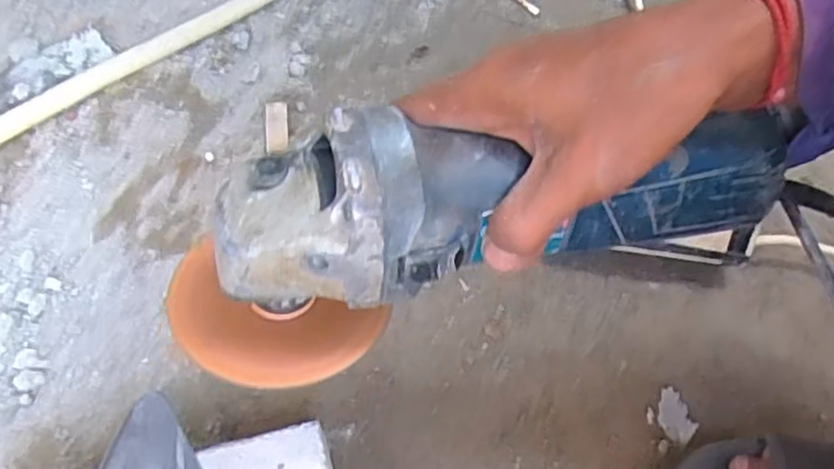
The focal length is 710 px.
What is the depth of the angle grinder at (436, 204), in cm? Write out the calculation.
Opposite edges: (215, 196), (777, 200)
True size ≈ 24.0 cm
Size in the image = √((777 − 215)² + (200 − 196)²) = 562 px
Depth = focal length × true size ÷ size in the image = 710 × 24.0 ÷ 562 = 30.3 cm
